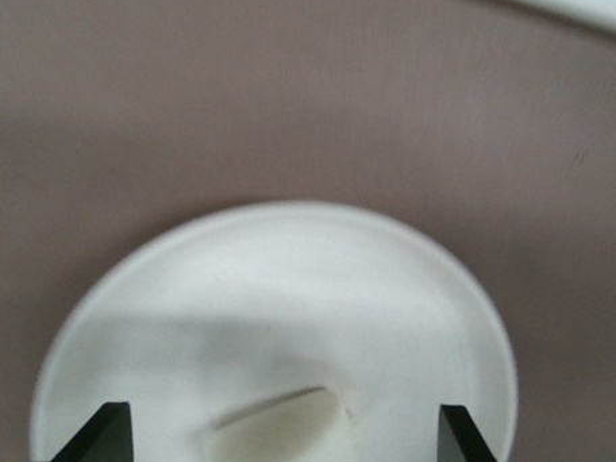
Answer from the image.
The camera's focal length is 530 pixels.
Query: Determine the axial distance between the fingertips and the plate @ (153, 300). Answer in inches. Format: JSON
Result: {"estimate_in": 1.5}
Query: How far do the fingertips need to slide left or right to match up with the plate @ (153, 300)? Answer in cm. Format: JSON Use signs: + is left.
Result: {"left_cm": 5.2}
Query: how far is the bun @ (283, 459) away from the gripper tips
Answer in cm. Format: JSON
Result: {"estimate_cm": 5.3}
